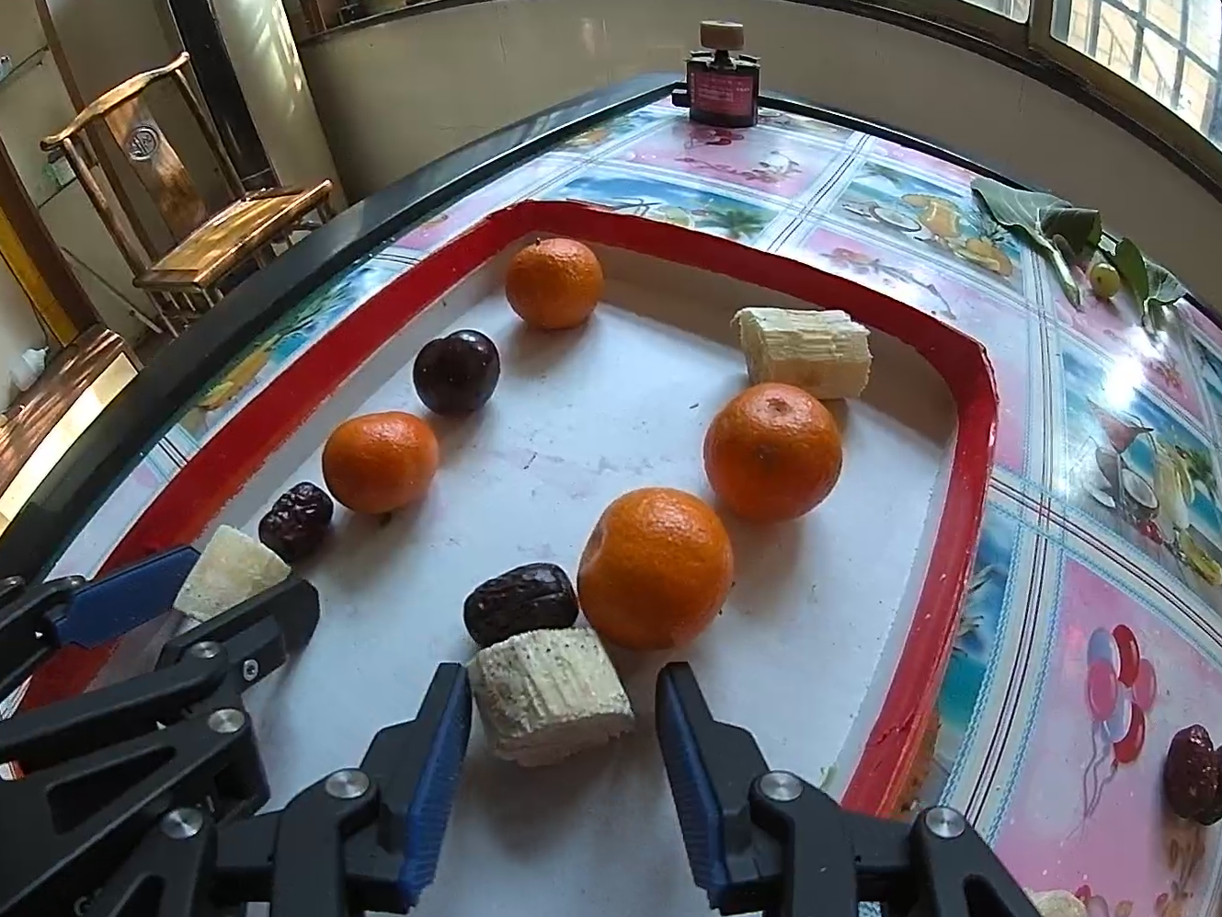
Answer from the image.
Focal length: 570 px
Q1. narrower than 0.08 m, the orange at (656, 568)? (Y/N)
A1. Y.

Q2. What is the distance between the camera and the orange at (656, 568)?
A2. The camera is 0.112 m from the orange at (656, 568).

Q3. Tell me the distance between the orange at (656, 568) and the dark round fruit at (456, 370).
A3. They're about 0.095 m apart.

